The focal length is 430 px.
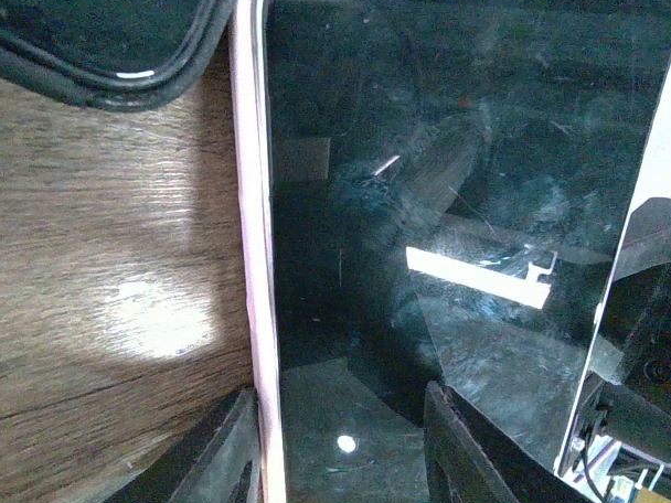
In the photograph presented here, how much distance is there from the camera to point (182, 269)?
7.8 centimetres

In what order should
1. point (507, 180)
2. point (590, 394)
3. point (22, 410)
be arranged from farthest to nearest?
point (590, 394) > point (507, 180) > point (22, 410)

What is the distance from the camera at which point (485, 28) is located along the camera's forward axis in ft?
0.25

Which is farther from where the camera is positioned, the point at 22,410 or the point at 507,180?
the point at 507,180

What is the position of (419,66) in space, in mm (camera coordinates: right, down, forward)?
(15, -33, 76)

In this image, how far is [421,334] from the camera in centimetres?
9.2

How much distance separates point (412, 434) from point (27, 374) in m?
0.08

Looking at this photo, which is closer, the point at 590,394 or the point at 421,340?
the point at 421,340

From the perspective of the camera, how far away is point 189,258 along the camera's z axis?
0.08 meters

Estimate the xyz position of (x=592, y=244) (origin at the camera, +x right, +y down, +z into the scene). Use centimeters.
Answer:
(5.9, -0.2, 9.8)

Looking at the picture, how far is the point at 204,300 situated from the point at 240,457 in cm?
2.9

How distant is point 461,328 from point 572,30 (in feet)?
0.20

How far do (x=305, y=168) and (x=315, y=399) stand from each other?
1.89 inches

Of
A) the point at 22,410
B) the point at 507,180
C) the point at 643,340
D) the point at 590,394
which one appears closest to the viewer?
the point at 22,410

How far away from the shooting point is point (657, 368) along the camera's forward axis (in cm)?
14.4

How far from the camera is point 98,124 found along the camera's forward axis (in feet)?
0.21

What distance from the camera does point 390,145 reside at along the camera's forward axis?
7.9 centimetres

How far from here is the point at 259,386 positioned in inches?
3.48

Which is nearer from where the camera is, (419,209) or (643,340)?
(419,209)

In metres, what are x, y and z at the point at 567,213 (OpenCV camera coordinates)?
(0.051, -0.008, 0.094)

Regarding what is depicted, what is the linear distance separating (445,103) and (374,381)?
5.8 cm

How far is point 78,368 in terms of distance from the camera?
6.9 centimetres

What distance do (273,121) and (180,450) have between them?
0.177 feet
